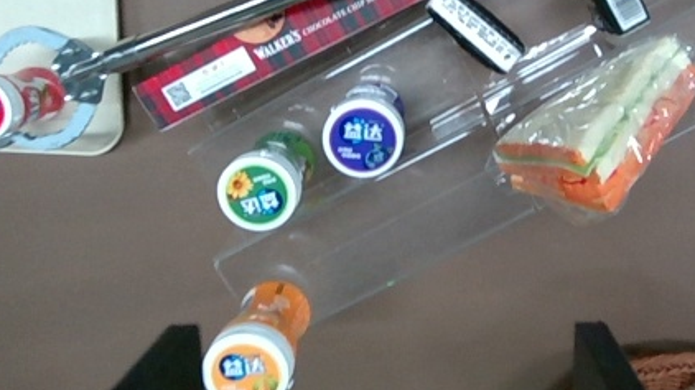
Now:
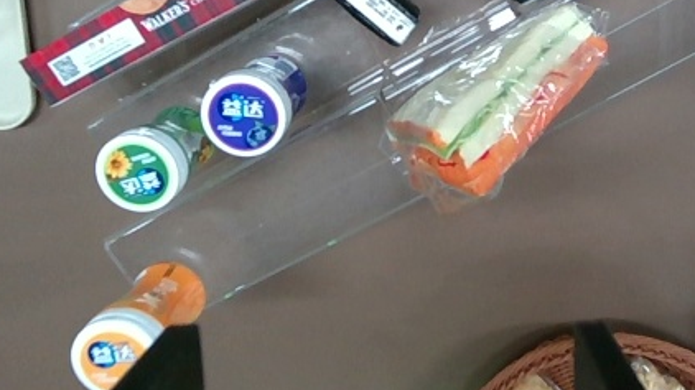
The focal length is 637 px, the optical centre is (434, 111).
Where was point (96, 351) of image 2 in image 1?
[227, 364]
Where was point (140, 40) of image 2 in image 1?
[252, 67]
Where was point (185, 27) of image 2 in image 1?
[295, 55]
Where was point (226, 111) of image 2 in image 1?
[347, 134]
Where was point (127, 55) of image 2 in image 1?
[238, 81]
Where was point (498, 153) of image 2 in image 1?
[624, 172]
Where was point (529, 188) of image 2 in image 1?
hidden
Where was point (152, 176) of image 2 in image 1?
[271, 196]
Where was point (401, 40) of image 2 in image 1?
[507, 68]
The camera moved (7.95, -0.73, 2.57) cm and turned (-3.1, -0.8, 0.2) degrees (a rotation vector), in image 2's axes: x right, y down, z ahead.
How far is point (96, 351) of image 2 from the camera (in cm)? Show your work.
Same point in image 1: (227, 364)
Lens distortion: small
Corrected for the turn = (227, 364) rotated by (3.1, 0.8, -0.2) degrees = (242, 325)
Shift in x = 242 - 96 = 146 px
Pixels from centre = 242 - 434 = -192 px
Depth = (focal length * move right - pixels from centre * move ahead) / shift = (637 * 7.95 - (-192) * 2.57) / 146 = (5064.15 - (-493.44)) / 146 = 5557.59 / 146 = 38.1 cm
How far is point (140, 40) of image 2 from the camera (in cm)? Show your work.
Same point in image 1: (252, 67)
Lens distortion: small
Corrected for the turn = (252, 67) rotated by (3.1, 0.8, -0.2) degrees = (260, 33)
Shift in x = 260 - 140 = 120 px
Pixels from centre = 260 - 434 = -174 px
Depth = (focal length * move right - pixels from centre * move ahead) / shift = (637 * 7.95 - (-174) * 2.57) / 120 = (5064.15 - (-447.18)) / 120 = 5511.33 / 120 = 45.9 cm
